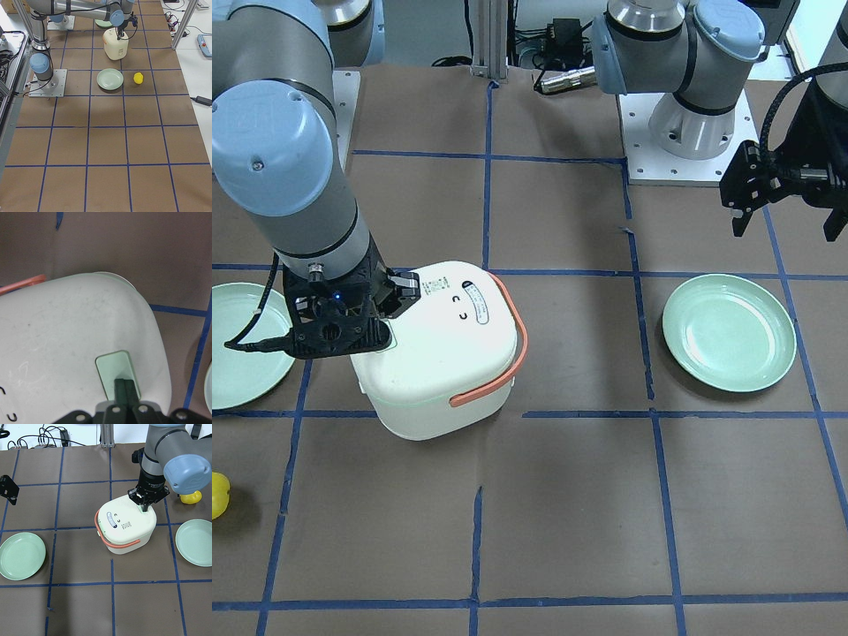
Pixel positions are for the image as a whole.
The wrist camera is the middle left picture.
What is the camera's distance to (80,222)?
0.299m

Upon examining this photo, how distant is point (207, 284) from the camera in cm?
30.5

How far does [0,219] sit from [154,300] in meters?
0.264

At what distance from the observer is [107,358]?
0.148m

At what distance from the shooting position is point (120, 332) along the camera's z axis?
0.144 metres

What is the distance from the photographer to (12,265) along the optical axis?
32.5 cm

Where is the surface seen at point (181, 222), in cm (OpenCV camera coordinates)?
(10.7, -13.6, 28.5)

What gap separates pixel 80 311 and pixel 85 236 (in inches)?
7.80

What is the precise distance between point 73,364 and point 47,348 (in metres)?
0.022

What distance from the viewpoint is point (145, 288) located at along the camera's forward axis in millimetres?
314

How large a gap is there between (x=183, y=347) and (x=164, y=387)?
0.635 feet

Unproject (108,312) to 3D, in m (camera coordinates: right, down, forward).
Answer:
(0.002, -0.004, 0.142)

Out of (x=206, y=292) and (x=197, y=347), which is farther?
(x=197, y=347)

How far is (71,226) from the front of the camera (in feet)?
0.987

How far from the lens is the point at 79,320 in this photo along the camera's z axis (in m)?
0.144

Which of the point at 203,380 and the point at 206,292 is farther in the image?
the point at 203,380

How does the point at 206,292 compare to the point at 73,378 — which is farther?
the point at 206,292
